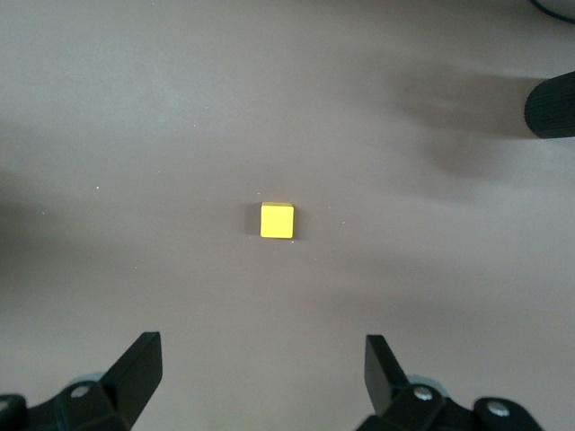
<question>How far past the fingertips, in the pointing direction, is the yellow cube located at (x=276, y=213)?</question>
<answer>14.8 in</answer>
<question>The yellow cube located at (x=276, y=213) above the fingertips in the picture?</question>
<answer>yes</answer>
